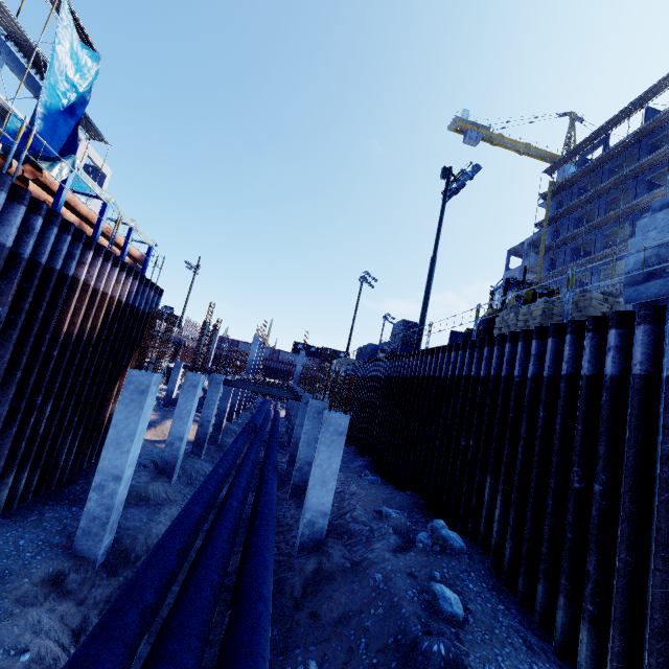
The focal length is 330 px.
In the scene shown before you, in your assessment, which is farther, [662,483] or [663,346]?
[663,346]

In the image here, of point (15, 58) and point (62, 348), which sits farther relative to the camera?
point (15, 58)

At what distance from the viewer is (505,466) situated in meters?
8.23

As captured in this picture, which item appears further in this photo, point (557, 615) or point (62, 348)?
point (62, 348)

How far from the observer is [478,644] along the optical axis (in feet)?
18.2

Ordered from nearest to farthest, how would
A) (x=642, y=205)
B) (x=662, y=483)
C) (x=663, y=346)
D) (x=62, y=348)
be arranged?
(x=662, y=483) → (x=663, y=346) → (x=62, y=348) → (x=642, y=205)

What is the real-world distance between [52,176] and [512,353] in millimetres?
12308

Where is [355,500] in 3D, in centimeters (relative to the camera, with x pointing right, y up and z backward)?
(73, -563, -1137)

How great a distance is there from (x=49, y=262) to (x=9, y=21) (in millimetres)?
19750

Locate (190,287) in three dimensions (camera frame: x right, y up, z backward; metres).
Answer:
(-20.28, 6.56, -47.19)

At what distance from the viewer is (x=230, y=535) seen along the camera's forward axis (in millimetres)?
7133

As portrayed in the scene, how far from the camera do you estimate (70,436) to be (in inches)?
411

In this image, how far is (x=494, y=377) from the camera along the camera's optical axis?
952 cm

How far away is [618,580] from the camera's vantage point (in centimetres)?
522

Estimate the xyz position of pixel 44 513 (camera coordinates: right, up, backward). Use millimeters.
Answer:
(-7662, -4736, -8836)

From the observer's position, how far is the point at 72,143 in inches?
864

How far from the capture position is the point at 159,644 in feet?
13.5

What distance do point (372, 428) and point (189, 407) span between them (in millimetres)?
10799

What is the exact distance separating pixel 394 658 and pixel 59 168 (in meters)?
12.2

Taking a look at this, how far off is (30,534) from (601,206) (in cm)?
5054

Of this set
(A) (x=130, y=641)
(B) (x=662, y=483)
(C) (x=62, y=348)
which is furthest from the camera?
(C) (x=62, y=348)

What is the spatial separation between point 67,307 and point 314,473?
788cm

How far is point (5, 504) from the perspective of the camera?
336 inches
